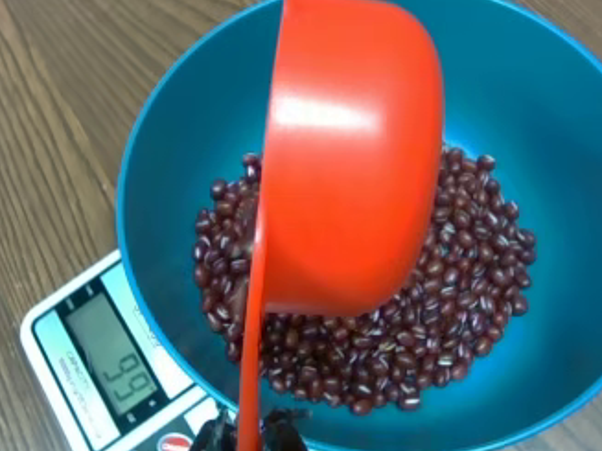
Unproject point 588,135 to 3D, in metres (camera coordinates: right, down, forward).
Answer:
(0.098, -0.031, 0.210)

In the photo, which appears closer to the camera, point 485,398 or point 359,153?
point 359,153

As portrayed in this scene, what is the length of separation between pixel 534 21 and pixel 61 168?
0.235m

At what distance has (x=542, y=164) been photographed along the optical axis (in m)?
0.234

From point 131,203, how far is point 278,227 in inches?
4.12

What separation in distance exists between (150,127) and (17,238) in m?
0.137

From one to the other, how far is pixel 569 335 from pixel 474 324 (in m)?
0.035

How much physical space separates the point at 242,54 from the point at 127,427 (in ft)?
0.508

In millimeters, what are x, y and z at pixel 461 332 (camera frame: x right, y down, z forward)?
(58, 39, 223)

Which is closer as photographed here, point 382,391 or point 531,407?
point 531,407

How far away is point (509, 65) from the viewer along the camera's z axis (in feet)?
0.745

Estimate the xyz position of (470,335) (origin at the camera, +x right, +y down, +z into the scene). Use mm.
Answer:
(62, 40, 223)

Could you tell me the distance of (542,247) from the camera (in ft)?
0.763

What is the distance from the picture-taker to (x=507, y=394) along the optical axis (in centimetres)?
19.5

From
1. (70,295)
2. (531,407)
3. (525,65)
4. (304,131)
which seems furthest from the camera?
(70,295)

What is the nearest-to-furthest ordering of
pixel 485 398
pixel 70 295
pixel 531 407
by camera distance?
pixel 531 407 → pixel 485 398 → pixel 70 295

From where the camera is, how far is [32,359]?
0.254m

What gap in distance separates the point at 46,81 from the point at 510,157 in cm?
25.5

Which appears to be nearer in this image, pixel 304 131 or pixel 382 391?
pixel 304 131

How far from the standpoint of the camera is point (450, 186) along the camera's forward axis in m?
0.247

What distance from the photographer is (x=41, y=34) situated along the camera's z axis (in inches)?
13.94

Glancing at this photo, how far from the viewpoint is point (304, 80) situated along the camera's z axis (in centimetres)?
10.0

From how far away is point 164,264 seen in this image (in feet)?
0.658
